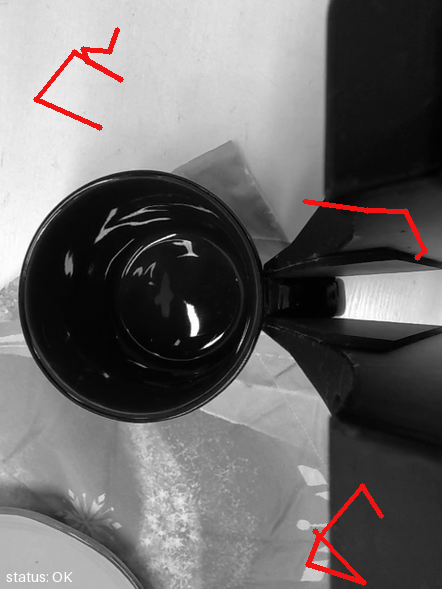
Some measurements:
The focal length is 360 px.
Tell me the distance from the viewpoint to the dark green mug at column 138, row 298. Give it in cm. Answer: 18.6 centimeters
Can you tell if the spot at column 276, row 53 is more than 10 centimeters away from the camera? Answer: yes
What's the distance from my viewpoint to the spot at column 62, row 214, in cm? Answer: 12.6 centimeters
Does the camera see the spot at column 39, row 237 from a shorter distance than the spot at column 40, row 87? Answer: yes
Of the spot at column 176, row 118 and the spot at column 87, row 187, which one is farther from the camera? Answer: the spot at column 176, row 118
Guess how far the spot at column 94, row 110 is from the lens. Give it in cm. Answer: 20.7 centimeters
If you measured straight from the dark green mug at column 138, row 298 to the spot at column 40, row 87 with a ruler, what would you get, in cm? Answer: 13.9 centimeters
